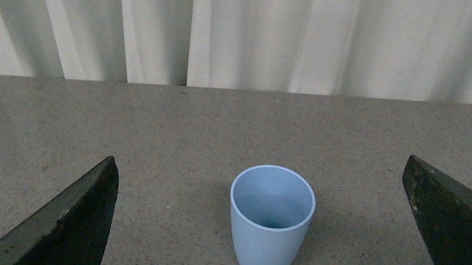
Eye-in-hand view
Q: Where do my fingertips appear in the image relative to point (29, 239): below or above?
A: above
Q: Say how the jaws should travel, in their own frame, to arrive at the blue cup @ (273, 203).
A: right: 0.045 m; down: 0.221 m; forward: 0.190 m
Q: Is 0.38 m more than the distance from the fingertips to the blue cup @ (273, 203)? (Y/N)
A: Y
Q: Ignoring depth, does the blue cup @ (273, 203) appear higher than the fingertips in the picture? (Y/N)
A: N
